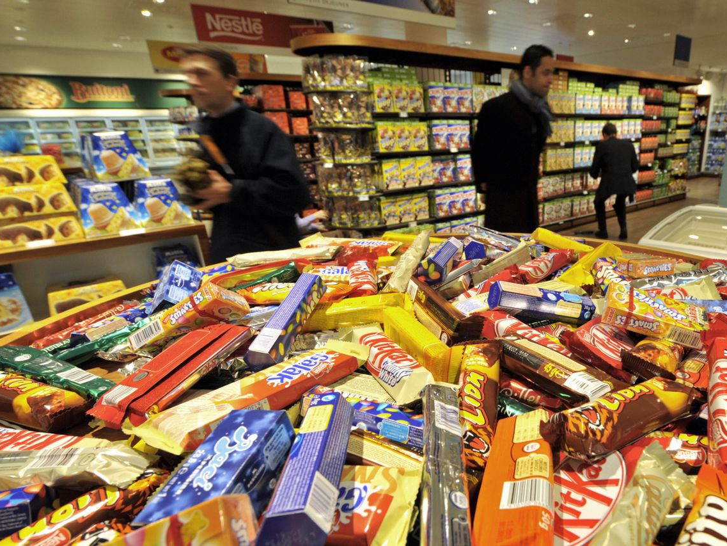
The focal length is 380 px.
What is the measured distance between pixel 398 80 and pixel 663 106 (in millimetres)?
7593

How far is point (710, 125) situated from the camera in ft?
47.2

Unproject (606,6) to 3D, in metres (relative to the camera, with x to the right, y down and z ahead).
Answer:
(4.45, -4.86, 6.87)

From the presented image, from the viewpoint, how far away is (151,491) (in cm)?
58

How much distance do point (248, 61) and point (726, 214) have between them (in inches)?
263

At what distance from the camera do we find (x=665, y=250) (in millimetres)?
1476

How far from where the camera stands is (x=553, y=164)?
595cm

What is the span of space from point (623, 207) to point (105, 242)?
688 cm

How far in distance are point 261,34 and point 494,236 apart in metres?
5.53

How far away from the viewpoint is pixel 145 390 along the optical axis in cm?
73

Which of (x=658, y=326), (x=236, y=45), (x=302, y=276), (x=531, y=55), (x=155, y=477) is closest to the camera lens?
(x=155, y=477)

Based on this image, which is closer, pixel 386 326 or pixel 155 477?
pixel 155 477

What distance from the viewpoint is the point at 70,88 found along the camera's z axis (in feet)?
26.7

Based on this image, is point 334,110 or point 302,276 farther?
point 334,110

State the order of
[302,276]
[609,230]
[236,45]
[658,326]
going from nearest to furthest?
[658,326], [302,276], [236,45], [609,230]

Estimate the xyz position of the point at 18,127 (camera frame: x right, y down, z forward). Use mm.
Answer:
(-6813, -2890, 7885)

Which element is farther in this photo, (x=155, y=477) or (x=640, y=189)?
(x=640, y=189)

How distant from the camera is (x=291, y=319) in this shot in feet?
2.90

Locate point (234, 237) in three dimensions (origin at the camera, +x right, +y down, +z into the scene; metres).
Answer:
(-0.62, -0.17, 1.88)

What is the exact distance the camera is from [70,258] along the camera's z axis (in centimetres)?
257

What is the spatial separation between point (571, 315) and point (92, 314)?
155 cm

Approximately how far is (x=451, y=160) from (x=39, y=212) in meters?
3.95

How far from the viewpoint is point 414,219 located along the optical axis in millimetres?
4547
